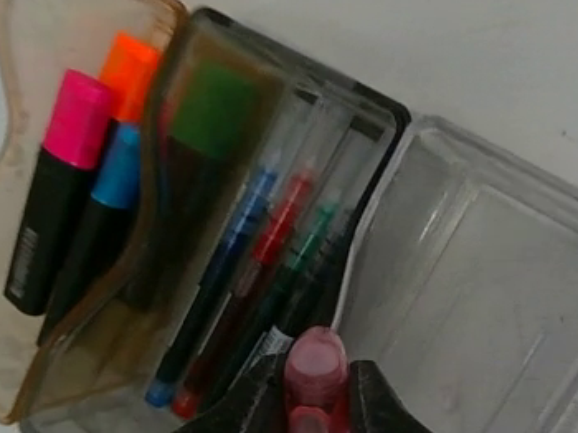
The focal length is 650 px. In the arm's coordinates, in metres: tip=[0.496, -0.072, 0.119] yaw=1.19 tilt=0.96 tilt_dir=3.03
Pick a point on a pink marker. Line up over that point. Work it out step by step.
Pink marker: at (316, 367)
Where the gripper would land: (424, 352)
Gap right in the picture ≈ 0.009 m, ignoring height (the point only appears left of the landing spot because of the viewpoint)
Gap up in the picture ≈ 0.002 m
Picture right, in the arm's axes = (cos(yaw), sin(yaw)) = (cos(1.19), sin(1.19)) = (0.372, 0.928)
Picture up, in the arm's axes = (-sin(yaw), cos(yaw)) = (-0.928, 0.372)
Move = gap right × picture right + gap up × picture up = 0.009 × (0.372, 0.928) + 0.002 × (-0.928, 0.372) = (0.001, 0.009) m
New position = tip + move = (0.496, -0.072) + (0.001, 0.009) = (0.497, -0.063) m
Length of the move = √(0.001² + 0.009²) = 0.009 m
Lined up already (within 0.02 m)? 0.009 < 0.02, so yes
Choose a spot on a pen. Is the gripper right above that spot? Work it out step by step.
Pen: at (291, 124)
Where the gripper would land: (424, 352)
Gap right in the picture ≈ -0.047 m
Gap up in the picture ≈ 0.086 m
Picture right, in the arm's axes = (cos(yaw), sin(yaw)) = (cos(1.19), sin(1.19)) = (0.372, 0.928)
Picture up, in the arm's axes = (-sin(yaw), cos(yaw)) = (-0.928, 0.372)
Move = gap right × picture right + gap up × picture up = -0.047 × (0.372, 0.928) + 0.086 × (-0.928, 0.372) = (-0.097, -0.012) m
New position = tip + move = (0.496, -0.072) + (-0.097, -0.012) = (0.399, -0.084) m
Length of the move = √((-0.097)² + (-0.012)²) = 0.098 m
Lined up (within 0.02 m)? 0.098 ≥ 0.02, so no
